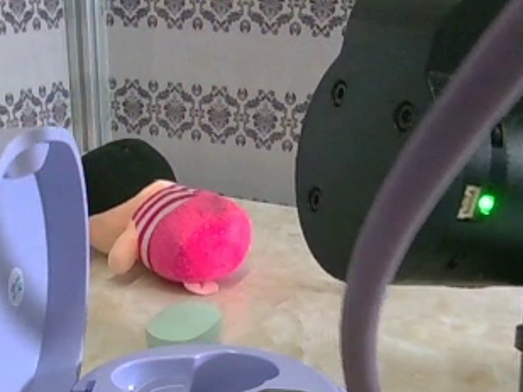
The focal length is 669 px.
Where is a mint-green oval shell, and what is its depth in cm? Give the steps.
Location: (185, 325)
Edge pixels: (147, 326), (221, 321)
Apparent size = sqrt((221 - 147)**2 + (326 - 321)**2) = 74 px
True size ~ 4.9 cm
Distance from the camera = focal length * true size / apparent size = 669 * 4.9 / 74 = 44.3 cm
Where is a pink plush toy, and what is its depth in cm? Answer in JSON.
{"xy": [176, 232], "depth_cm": 51.3}
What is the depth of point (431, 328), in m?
0.484
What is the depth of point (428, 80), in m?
0.133
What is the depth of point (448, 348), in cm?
45.9
